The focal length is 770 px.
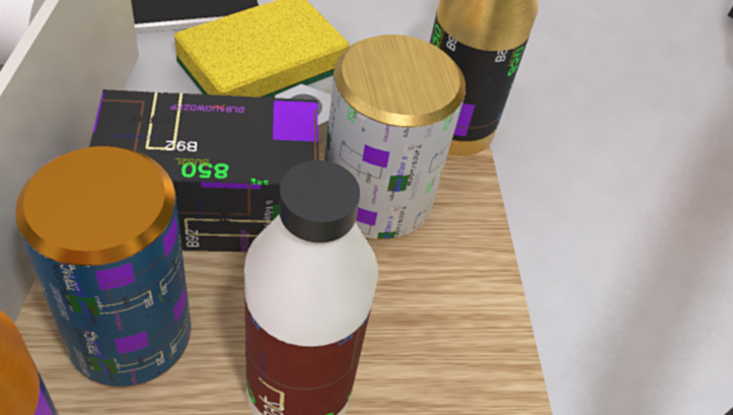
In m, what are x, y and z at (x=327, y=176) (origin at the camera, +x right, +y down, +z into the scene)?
(-0.015, -0.012, 0.292)

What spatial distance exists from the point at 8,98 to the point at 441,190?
271 mm

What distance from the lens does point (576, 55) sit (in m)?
0.632

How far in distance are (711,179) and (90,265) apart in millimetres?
442

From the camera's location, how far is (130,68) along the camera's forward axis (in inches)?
21.73

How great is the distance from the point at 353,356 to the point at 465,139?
223 mm

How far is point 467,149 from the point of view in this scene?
0.538 m

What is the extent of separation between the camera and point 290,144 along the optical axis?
0.440 m

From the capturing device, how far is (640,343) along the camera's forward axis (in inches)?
18.28

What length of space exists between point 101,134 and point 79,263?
0.133 metres

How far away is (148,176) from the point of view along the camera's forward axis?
34.3 centimetres

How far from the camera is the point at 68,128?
0.455 metres

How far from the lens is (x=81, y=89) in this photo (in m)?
0.466

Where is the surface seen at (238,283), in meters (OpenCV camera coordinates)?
(-0.076, 0.045, 0.456)

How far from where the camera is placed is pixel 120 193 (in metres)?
0.335

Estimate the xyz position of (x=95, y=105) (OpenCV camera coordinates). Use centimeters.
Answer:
(-17.4, -6.6, 49.4)

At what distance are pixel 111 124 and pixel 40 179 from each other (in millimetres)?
105

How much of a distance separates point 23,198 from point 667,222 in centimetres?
40.7
